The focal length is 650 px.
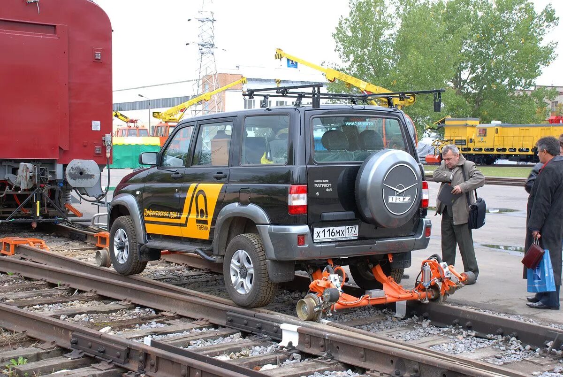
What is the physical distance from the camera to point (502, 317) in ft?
20.6

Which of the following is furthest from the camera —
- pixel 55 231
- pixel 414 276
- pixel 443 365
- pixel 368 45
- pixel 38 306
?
pixel 368 45

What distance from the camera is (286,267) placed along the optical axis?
6.44 m

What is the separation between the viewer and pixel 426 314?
6.72 metres

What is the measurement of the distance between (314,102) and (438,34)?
47328 mm

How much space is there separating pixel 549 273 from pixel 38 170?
8.97 metres

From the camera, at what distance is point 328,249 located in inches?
250

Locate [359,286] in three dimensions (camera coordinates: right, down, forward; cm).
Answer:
(98, 123, 820)

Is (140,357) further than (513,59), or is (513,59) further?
(513,59)

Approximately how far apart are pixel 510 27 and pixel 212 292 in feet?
219

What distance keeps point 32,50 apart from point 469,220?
832cm

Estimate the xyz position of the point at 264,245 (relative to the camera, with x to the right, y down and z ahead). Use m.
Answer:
(-0.17, 0.56, 6.42)

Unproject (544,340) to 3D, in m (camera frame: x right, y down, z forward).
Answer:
(2.29, 1.32, 5.66)

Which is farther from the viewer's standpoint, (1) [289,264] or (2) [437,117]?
(2) [437,117]

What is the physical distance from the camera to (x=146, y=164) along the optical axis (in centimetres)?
846

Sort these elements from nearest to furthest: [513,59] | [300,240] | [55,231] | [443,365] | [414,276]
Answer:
[443,365]
[300,240]
[414,276]
[55,231]
[513,59]

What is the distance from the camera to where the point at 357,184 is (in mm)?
6441

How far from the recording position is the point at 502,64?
220 feet

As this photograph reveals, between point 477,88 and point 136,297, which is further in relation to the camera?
point 477,88

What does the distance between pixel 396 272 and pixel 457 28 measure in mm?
62036

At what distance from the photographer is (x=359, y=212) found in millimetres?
6594

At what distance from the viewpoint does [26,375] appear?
195 inches

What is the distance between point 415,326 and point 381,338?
1.09 meters
